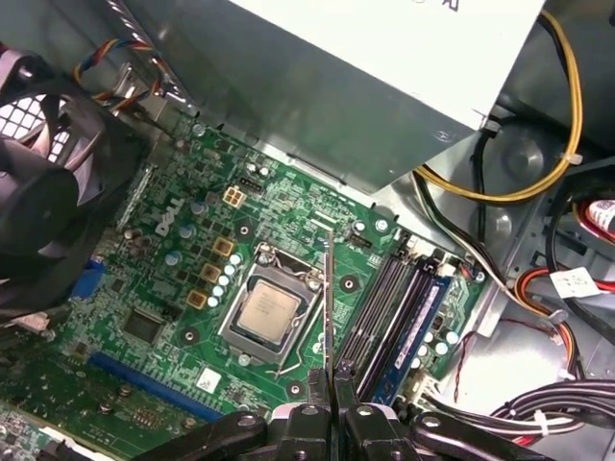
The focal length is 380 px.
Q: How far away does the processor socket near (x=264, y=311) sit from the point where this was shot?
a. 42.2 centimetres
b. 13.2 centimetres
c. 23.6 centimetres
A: c
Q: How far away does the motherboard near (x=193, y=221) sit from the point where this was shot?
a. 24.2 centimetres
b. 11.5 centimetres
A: a
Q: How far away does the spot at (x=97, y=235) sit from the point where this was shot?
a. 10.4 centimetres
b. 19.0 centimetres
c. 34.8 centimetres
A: b
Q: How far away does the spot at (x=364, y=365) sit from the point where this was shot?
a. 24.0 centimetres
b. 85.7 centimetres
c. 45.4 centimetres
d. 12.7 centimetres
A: a
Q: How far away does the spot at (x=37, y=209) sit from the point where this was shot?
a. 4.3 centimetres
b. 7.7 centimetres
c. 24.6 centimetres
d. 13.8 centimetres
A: d
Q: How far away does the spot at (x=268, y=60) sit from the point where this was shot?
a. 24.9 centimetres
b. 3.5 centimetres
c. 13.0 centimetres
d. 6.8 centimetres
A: c
